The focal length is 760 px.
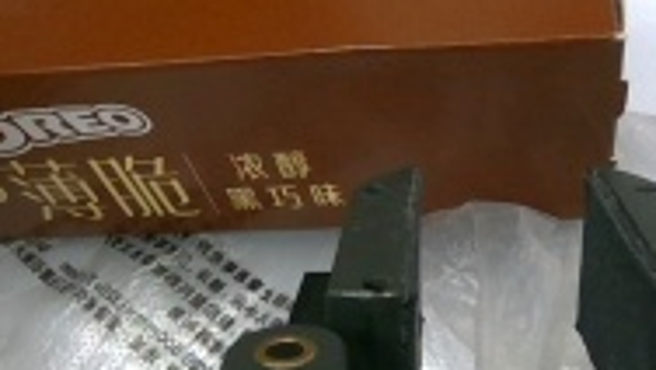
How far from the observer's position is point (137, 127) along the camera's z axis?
0.150m

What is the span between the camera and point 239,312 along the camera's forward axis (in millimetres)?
166

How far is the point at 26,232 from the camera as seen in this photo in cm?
18.2

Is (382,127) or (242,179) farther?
(242,179)

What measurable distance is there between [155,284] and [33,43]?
57 millimetres

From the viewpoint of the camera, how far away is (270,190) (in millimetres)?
160

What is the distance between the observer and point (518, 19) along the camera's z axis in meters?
0.106

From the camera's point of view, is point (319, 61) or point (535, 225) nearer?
point (319, 61)

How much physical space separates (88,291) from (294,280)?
4.6cm

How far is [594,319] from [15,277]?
5.35 inches

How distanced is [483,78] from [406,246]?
40 millimetres

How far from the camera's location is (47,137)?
0.507 feet

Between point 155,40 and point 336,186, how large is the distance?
0.147 feet

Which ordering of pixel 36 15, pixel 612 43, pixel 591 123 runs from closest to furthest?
pixel 612 43 → pixel 591 123 → pixel 36 15

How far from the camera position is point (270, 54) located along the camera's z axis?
117 millimetres

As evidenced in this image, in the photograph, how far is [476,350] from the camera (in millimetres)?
142

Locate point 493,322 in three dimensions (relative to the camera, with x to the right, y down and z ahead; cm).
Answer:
(3.2, 2.7, 14.4)

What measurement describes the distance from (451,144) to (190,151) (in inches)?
2.06

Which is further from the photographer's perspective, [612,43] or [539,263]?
[539,263]

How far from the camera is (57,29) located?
14.6 centimetres

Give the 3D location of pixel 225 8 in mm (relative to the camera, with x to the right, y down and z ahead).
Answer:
(-17, -31, 136)

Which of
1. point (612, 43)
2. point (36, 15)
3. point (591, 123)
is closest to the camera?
point (612, 43)

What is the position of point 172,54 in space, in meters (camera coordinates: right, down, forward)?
(-0.026, -0.023, 0.135)
